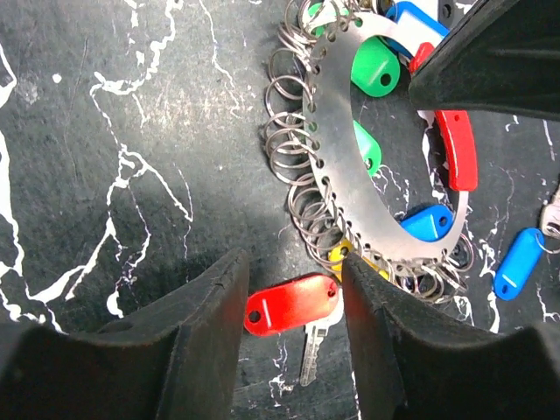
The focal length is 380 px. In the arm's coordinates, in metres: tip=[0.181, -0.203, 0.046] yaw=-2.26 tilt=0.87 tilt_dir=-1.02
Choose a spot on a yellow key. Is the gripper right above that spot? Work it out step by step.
Yellow key: at (332, 255)
Going straight down, the gripper lands at: (270, 246)
Error right in the picture ≈ 0.032 m
Error up in the picture ≈ -0.006 m
Picture right, in the arm's axes = (cos(yaw), sin(yaw)) = (cos(-2.26), sin(-2.26)) = (-0.636, -0.772)
Picture up, in the arm's axes = (-sin(yaw), cos(yaw)) = (0.772, -0.636)
Move = error right × picture right + error up × picture up = 0.032 × (-0.636, -0.772) + (-0.006) × (0.772, -0.636) = (-0.025, -0.021) m
New position = tip + move = (0.181, -0.203) + (-0.025, -0.021) = (0.156, -0.224) m
Length of the move = √((-0.025)² + (-0.021)²) = 0.033 m
Lined up (within 0.02 m)? 0.033 ≥ 0.02, so no
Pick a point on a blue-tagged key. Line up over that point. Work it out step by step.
Blue-tagged key: at (526, 249)
Going straight down, the gripper lands at: (270, 246)
Error right in the picture ≈ 0.162 m
Error up in the picture ≈ -0.011 m
Picture right, in the arm's axes = (cos(yaw), sin(yaw)) = (cos(-2.26), sin(-2.26)) = (-0.636, -0.772)
Picture up, in the arm's axes = (-sin(yaw), cos(yaw)) = (0.772, -0.636)
Move = error right × picture right + error up × picture up = 0.162 × (-0.636, -0.772) + (-0.011) × (0.772, -0.636) = (-0.112, -0.118) m
New position = tip + move = (0.181, -0.203) + (-0.112, -0.118) = (0.069, -0.321) m
Length of the move = √((-0.112)² + (-0.118)²) = 0.163 m
Lined up before the move (within 0.02 m)? 0.163 ≥ 0.02, so no
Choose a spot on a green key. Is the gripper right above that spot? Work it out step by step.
Green key: at (374, 74)
Going straight down, the gripper lands at: (270, 246)
Error right in the picture ≈ 0.051 m
Error up in the picture ≈ 0.082 m
Picture right, in the arm's axes = (cos(yaw), sin(yaw)) = (cos(-2.26), sin(-2.26)) = (-0.636, -0.772)
Picture up, in the arm's axes = (-sin(yaw), cos(yaw)) = (0.772, -0.636)
Move = error right × picture right + error up × picture up = 0.051 × (-0.636, -0.772) + 0.082 × (0.772, -0.636) = (0.031, -0.092) m
New position = tip + move = (0.181, -0.203) + (0.031, -0.092) = (0.212, -0.295) m
Length of the move = √(0.031² + (-0.092)²) = 0.097 m
Lined up (within 0.02 m)? 0.097 ≥ 0.02, so no
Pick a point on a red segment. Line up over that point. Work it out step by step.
Red segment: at (283, 306)
Going straight down, the gripper lands at: (270, 246)
Error right in the picture ≈ 0.005 m
Error up in the picture ≈ -0.028 m
Picture right, in the arm's axes = (cos(yaw), sin(yaw)) = (cos(-2.26), sin(-2.26)) = (-0.636, -0.772)
Picture up, in the arm's axes = (-sin(yaw), cos(yaw)) = (0.772, -0.636)
Move = error right × picture right + error up × picture up = 0.005 × (-0.636, -0.772) + (-0.028) × (0.772, -0.636) = (-0.025, 0.014) m
New position = tip + move = (0.181, -0.203) + (-0.025, 0.014) = (0.156, -0.189) m
Length of the move = √((-0.025)² + 0.014²) = 0.029 m
Lined up before the move (within 0.02 m)? 0.029 ≥ 0.02, so no
